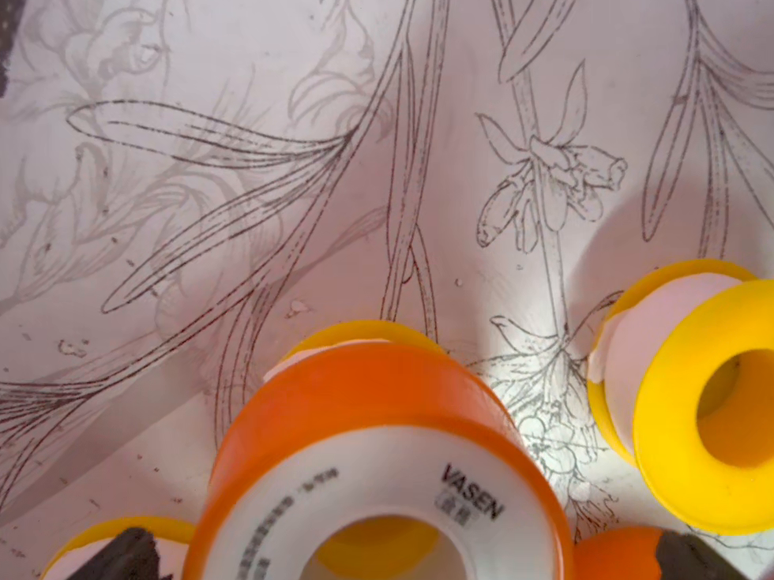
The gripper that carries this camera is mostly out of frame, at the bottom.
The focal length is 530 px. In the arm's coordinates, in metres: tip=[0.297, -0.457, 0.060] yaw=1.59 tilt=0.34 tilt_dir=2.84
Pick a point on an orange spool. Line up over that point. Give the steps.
Orange spool: at (378, 453)
Spot straight below the gripper: (395, 439)
Gap right in the picture ≈ -0.007 m
Gap up in the picture ≈ 0.023 m (measured in the arm's xy plane; from this camera angle, the point appears below the landing spot)
Picture right, in the arm's axes = (cos(yaw), sin(yaw)) = (cos(1.59), sin(1.59)) = (-0.019, 1.000)
Picture up, in the arm's axes = (-sin(yaw), cos(yaw)) = (-1.000, -0.019)
Move = gap right × picture right + gap up × picture up = -0.007 × (-0.019, 1.000) + 0.023 × (-1.000, -0.019) = (-0.023, -0.007) m
Target = tip + move = (0.297, -0.457) + (-0.023, -0.007) = (0.274, -0.464) m
Distance to move = √((-0.023)² + (-0.007)²) = 0.024 m
Lined up before moving (within 0.02 m)? 0.024 ≥ 0.02, so no
